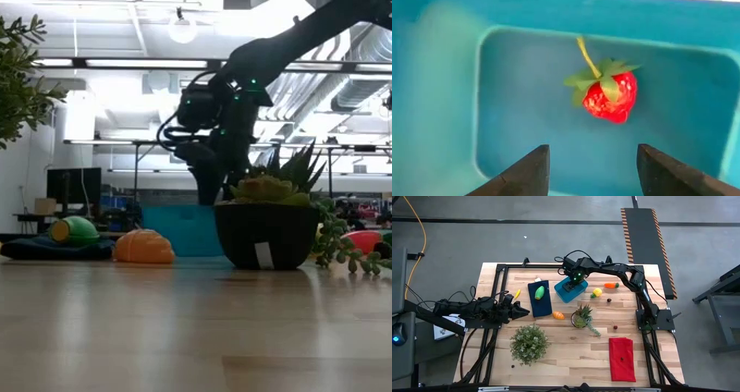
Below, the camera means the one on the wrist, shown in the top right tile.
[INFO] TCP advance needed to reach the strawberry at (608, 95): 0.017 m.
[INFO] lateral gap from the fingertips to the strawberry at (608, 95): Right 0.006 m.
